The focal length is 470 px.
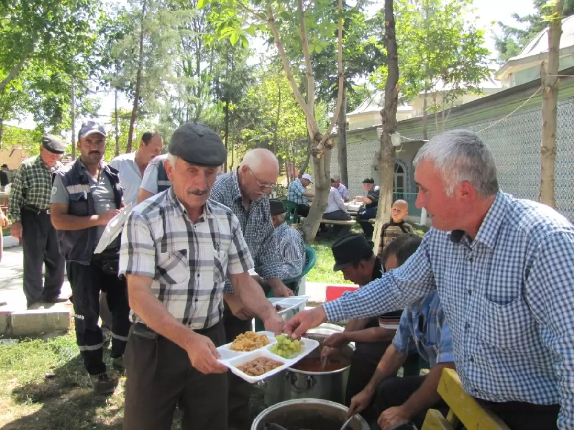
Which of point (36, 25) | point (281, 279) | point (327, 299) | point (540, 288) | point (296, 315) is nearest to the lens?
point (540, 288)

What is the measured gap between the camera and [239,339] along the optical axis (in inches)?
101

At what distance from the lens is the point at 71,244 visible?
3859 mm

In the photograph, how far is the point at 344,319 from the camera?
8.29 ft

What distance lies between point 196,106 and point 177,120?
1.46 m

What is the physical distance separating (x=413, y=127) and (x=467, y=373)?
17.4 m

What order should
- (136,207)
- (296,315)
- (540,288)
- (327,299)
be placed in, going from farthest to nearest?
(327,299)
(296,315)
(136,207)
(540,288)

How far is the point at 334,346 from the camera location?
335cm

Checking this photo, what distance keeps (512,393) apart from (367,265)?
1829mm

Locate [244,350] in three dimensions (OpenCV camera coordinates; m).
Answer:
(-0.22, 0.71, 2.46)

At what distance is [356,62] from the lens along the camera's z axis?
20250 mm

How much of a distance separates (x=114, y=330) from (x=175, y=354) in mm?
2224

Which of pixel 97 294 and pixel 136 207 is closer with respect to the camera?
pixel 136 207

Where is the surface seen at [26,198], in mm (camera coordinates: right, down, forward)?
(-3149, -205, 5668)

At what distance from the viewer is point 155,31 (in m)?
17.4

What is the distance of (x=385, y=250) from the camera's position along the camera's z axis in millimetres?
3262

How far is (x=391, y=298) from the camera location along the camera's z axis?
243cm

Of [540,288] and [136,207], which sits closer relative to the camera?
[540,288]

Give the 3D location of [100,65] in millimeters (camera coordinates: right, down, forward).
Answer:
(-6150, -4934, 15477)

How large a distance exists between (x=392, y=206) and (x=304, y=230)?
233 centimetres

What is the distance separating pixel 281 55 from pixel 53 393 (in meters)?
5.48

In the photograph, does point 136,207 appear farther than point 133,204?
No

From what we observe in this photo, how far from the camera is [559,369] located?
1.51m
